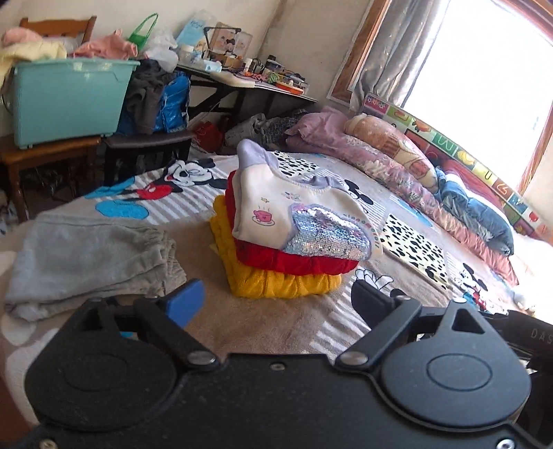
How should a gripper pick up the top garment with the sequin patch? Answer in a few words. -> Pinch the fabric gently, avoiding the sequins
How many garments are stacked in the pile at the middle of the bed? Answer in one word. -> Three
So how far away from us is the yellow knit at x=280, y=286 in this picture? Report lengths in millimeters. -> 362 millimeters
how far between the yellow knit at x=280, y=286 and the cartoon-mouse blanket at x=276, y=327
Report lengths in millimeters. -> 61 millimeters
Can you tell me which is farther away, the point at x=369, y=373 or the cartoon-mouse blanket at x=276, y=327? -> the cartoon-mouse blanket at x=276, y=327
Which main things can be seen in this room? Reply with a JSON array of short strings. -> ["stack of folded clothes", "folded grey cloth", "patterned blanket", "plastic tub", "wooden chair", "desk", "pillow", "curtain", "window"]
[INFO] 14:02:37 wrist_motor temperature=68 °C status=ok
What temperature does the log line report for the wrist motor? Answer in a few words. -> 68 °C
